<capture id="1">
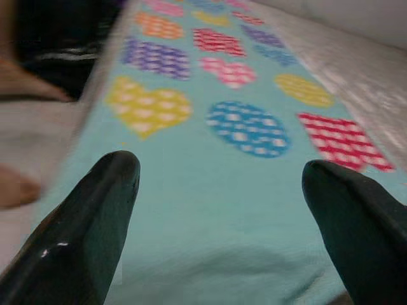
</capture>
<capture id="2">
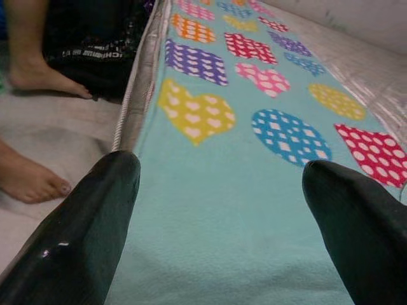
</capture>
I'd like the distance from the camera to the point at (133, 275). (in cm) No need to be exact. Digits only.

18

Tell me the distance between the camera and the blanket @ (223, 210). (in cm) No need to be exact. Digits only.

23

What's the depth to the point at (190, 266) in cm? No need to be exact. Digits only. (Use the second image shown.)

19

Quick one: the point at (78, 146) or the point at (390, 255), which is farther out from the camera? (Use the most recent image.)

point at (78, 146)

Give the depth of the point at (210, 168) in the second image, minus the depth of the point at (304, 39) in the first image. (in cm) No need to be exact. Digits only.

-70

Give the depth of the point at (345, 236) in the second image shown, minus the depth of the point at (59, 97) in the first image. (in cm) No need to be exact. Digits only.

-81

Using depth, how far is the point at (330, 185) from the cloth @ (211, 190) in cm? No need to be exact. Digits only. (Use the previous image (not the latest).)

19

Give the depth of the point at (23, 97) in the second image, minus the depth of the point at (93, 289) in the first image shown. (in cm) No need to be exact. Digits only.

78

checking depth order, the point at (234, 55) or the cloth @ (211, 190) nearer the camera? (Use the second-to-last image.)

cloth @ (211, 190)

